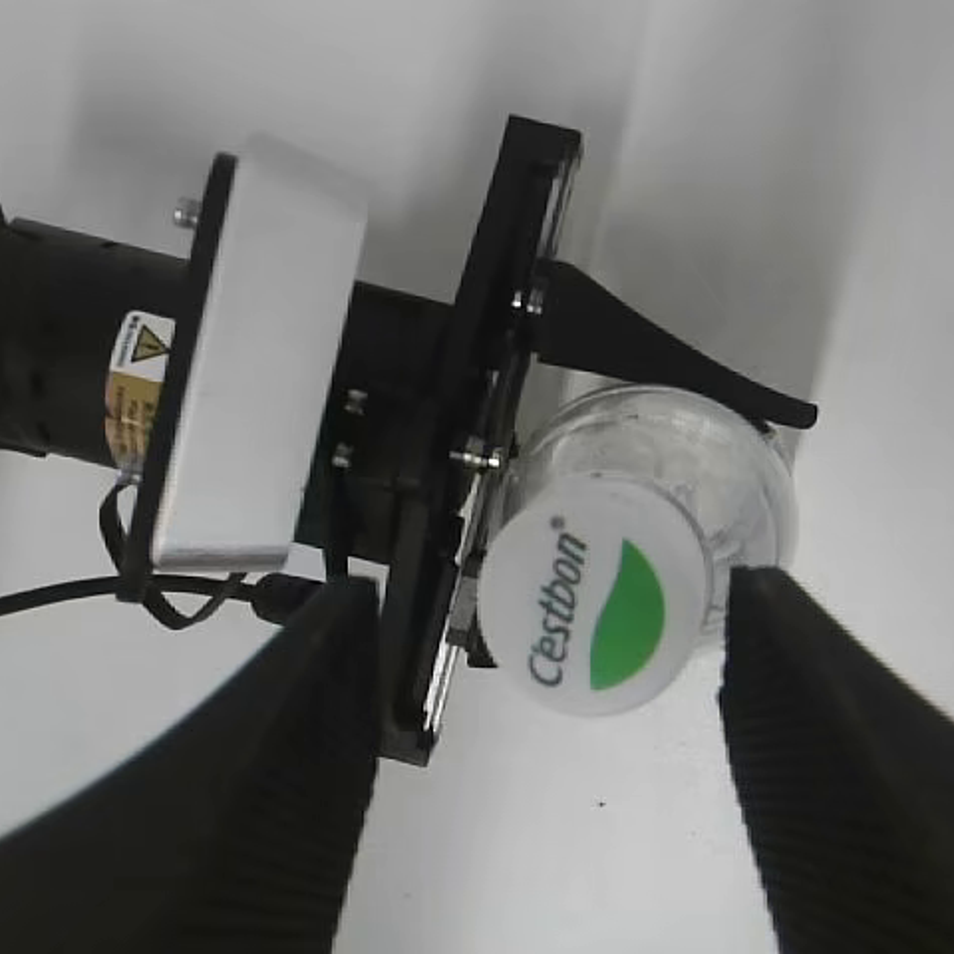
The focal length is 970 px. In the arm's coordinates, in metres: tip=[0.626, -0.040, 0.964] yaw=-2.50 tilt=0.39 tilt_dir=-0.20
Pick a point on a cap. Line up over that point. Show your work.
Cap: at (593, 605)
Spot straight below the gripper: (566, 627)
Offset right in the picture ≈ 0.003 m
Offset up in the picture ≈ 0.003 m
Picture right, in the arm's axes = (cos(yaw), sin(yaw)) = (cos(-2.50), sin(-2.50)) = (-0.801, -0.598)
Picture up, in the arm's axes = (-sin(yaw), cos(yaw)) = (0.598, -0.801)
Move = offset right · picture right + offset up · picture up = 0.003 · (-0.801, -0.598) + 0.003 · (0.598, -0.801) = (-0.001, -0.004) m
New position = tip + move = (0.626, -0.040) + (-0.001, -0.004) = (0.625, -0.044) m
Length of the move = √((-0.001)² + (-0.004)²) = 0.004 m
Lined up before the move (within 0.02 m)? 0.004 < 0.02, so yes
